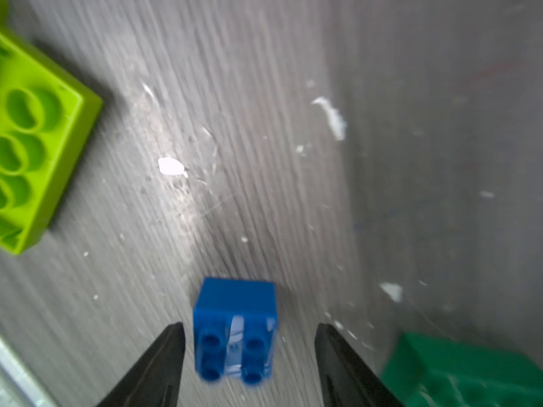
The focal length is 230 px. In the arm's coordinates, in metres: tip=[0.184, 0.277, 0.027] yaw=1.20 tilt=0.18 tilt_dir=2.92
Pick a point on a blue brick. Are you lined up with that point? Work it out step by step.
Blue brick: at (236, 314)
Spot straight below the gripper: (256, 335)
Offset right in the image ≈ -0.008 m
Offset up in the image ≈ 0.014 m
Image right, in the arm's axes = (cos(yaw), sin(yaw)) = (cos(1.20), sin(1.20)) = (0.362, 0.932)
Image up, in the arm's axes = (-sin(yaw), cos(yaw)) = (-0.932, 0.362)
Move = offset right × image right + offset up × image up = -0.008 × (0.362, 0.932) + 0.014 × (-0.932, 0.362) = (-0.016, -0.002) m
New position = tip + move = (0.184, 0.277) + (-0.016, -0.002) = (0.168, 0.275) m
Distance to move = √((-0.016)² + (-0.002)²) = 0.016 m
Lined up (within 0.02 m)? 0.016 < 0.02, so yes
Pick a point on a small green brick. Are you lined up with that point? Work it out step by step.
Small green brick: at (437, 372)
Spot straight below the gripper: (256, 335)
Offset right in the image ≈ 0.074 m
Offset up in the image ≈ -0.012 m
Image right, in the arm's axes = (cos(yaw), sin(yaw)) = (cos(1.20), sin(1.20)) = (0.362, 0.932)
Image up, in the arm's axes = (-sin(yaw), cos(yaw)) = (-0.932, 0.362)
Move = offset right × image right + offset up × image up = 0.074 × (0.362, 0.932) + (-0.012) × (-0.932, 0.362) = (0.038, 0.065) m
New position = tip + move = (0.184, 0.277) + (0.038, 0.065) = (0.222, 0.342) m
Distance to move = √(0.038² + 0.065²) = 0.075 m
Lined up (within 0.02 m)? 0.075 ≥ 0.02, so no
